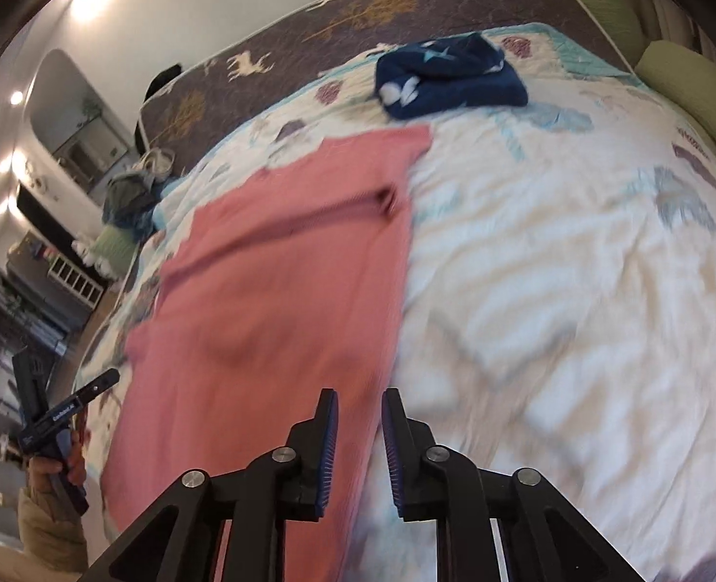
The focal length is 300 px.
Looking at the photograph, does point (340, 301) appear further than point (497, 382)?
Yes

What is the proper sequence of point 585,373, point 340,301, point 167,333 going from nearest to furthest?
point 585,373
point 340,301
point 167,333

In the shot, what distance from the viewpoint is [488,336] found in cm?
14.0

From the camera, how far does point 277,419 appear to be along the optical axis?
16.0 cm

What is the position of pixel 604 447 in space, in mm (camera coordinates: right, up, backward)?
(107, -64, -83)

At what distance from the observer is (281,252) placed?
252 mm

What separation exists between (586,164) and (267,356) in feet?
0.97

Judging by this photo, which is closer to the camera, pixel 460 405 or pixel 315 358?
pixel 460 405

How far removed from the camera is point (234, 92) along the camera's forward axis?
955 mm

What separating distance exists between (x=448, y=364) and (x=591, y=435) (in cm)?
8.1

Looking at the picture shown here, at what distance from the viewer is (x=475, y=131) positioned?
0.27 m

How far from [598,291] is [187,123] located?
1503mm

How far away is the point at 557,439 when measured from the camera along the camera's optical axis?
0.10 meters

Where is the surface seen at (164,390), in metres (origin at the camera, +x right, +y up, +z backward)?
(-0.182, -0.088, -0.226)

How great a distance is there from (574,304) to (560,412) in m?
0.06

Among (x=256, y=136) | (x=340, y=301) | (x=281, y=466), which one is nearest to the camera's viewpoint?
(x=281, y=466)

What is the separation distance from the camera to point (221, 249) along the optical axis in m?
0.31

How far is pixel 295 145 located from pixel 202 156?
0.82 metres

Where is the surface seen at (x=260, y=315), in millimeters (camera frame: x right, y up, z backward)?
(-72, -17, -216)

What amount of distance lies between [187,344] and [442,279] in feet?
0.75

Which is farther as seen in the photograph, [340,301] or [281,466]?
[340,301]

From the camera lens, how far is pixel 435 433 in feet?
0.41

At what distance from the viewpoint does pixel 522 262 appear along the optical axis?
0.16 metres
